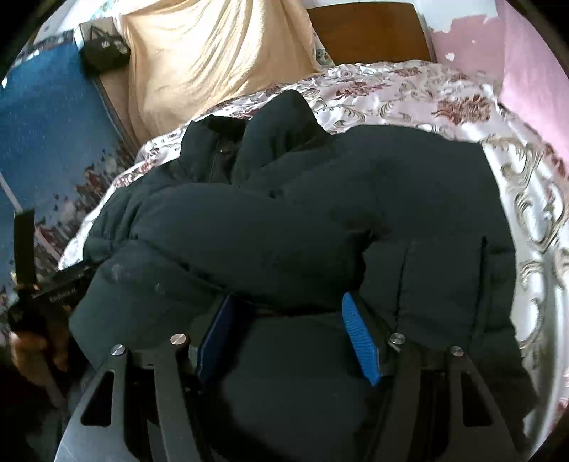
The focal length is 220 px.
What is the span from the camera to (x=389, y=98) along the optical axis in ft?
1.177

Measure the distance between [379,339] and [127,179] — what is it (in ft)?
1.969

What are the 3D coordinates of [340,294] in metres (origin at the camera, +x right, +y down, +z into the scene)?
(0.029, 0.028, 0.111)

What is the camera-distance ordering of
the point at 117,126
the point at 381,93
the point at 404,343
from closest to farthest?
1. the point at 404,343
2. the point at 381,93
3. the point at 117,126

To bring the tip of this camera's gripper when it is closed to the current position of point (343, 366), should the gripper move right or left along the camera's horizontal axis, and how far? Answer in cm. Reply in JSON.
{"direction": "right", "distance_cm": 2.2}

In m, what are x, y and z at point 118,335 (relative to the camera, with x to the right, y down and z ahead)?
(-0.096, 0.054, 0.090)

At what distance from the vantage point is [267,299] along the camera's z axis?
11.0 centimetres

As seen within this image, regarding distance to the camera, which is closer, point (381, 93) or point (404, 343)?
point (404, 343)

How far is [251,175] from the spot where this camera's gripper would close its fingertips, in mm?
135

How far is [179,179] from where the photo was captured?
10.62 inches

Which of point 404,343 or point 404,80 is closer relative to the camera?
point 404,343

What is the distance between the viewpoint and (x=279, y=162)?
20.1 centimetres

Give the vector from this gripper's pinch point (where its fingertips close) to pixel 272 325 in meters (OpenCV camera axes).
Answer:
(-0.008, 0.007, -0.023)

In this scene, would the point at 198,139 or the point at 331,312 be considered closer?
the point at 331,312

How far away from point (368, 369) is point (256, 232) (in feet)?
0.279

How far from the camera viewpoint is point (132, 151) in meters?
1.028

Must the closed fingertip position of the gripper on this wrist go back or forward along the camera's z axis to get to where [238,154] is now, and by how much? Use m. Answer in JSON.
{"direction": "forward", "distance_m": 0.118}

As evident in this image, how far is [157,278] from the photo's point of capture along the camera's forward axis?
112mm

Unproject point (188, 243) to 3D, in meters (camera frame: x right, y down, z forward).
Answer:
(-0.056, 0.002, 0.118)

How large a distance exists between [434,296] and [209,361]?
10.5 centimetres

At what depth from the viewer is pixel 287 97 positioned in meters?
0.227

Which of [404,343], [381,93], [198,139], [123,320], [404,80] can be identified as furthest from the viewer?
[404,80]

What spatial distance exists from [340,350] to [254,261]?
61 mm

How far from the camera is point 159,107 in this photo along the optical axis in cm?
86.8

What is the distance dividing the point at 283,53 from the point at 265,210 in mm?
1281

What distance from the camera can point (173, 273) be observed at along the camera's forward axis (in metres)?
0.115

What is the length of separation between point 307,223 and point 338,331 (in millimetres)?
59
